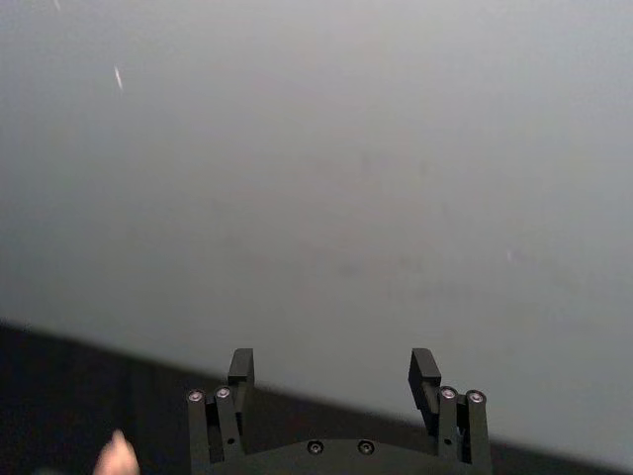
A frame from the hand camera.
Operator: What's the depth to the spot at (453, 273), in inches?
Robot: 15.6 in.
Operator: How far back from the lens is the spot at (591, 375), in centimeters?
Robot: 38.4 cm.
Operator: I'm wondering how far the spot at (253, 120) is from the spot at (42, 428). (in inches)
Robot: 15.2 in.
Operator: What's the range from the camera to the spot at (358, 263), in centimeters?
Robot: 42.1 cm.
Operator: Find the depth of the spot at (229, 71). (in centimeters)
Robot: 40.9 cm.
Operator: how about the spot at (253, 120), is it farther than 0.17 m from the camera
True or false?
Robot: True.
